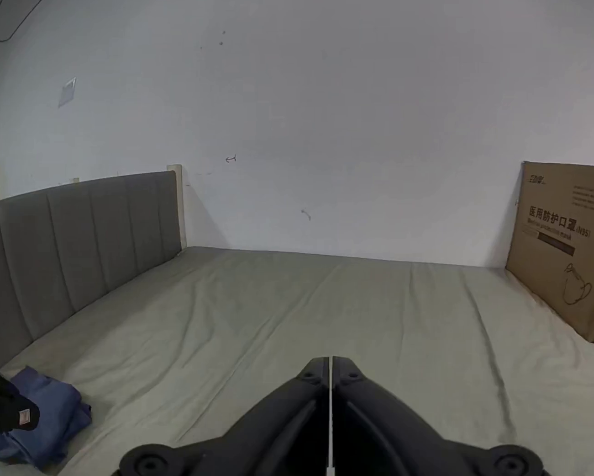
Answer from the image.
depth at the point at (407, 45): 79 centimeters
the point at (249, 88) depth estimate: 96 centimeters
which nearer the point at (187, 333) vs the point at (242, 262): the point at (187, 333)
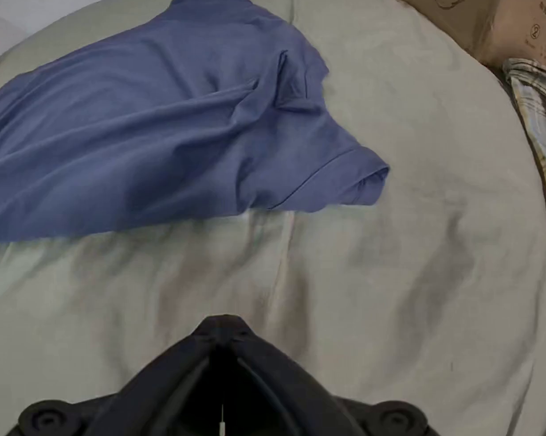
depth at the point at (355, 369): 12 centimeters
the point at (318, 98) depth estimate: 21 centimeters
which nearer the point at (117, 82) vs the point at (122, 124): the point at (122, 124)
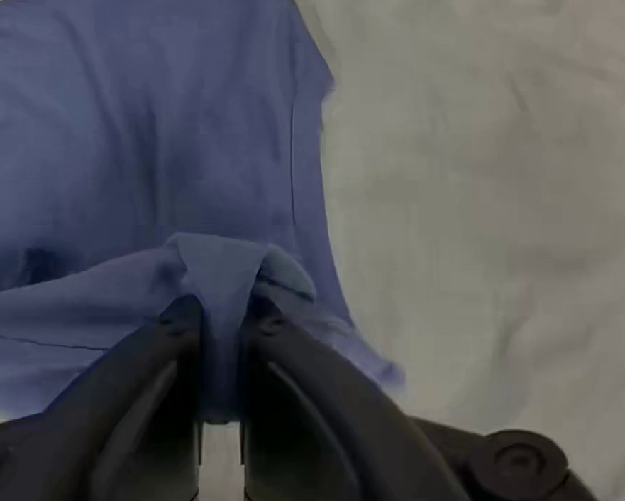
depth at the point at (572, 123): 24 centimeters
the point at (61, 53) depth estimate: 24 centimeters
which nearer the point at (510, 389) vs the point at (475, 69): the point at (510, 389)
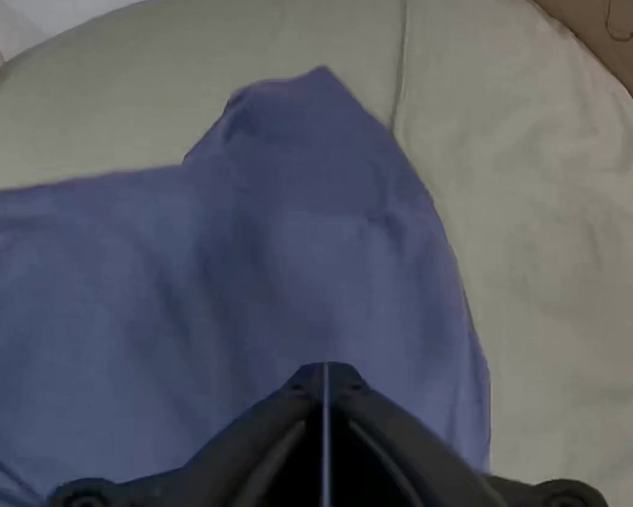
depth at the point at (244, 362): 20 centimeters
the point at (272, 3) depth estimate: 49 centimeters
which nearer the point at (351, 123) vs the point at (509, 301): the point at (509, 301)
